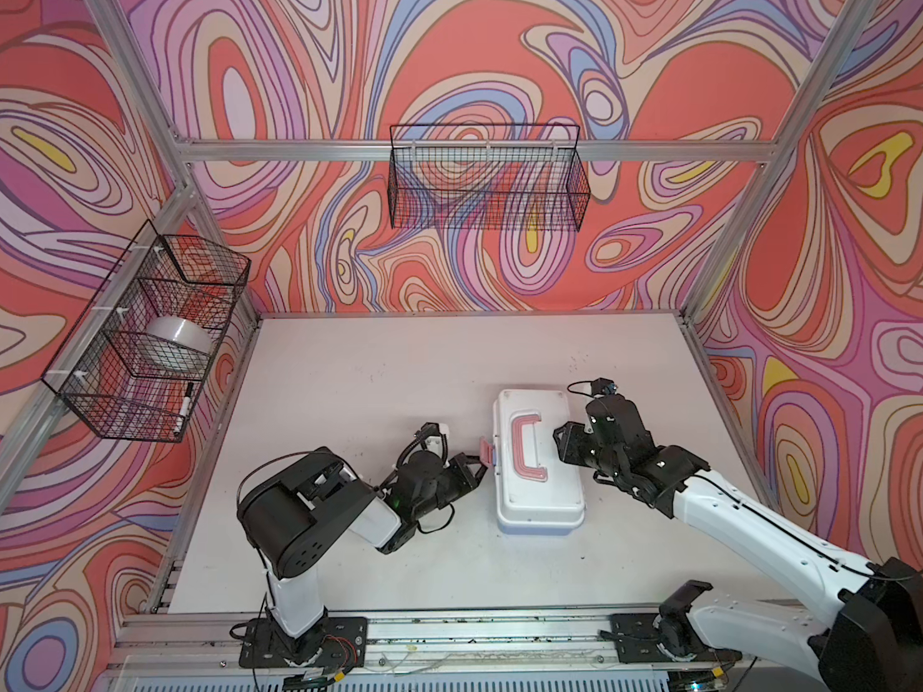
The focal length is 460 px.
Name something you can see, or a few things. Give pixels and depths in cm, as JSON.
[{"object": "white blue plastic tool box", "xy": [538, 492], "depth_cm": 79.0}, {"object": "grey duct tape roll", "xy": [188, 333], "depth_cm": 75.1}, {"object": "aluminium mounting rail", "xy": [553, 642], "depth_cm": 75.8}]
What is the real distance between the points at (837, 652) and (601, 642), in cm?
40.4
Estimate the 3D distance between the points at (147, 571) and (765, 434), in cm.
125.9
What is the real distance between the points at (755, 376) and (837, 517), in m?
0.315
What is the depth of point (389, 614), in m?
0.788
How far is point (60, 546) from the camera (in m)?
0.653
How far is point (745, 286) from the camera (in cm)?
106.5
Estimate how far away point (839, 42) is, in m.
0.775
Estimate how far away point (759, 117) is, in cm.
89.9
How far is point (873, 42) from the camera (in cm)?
74.1
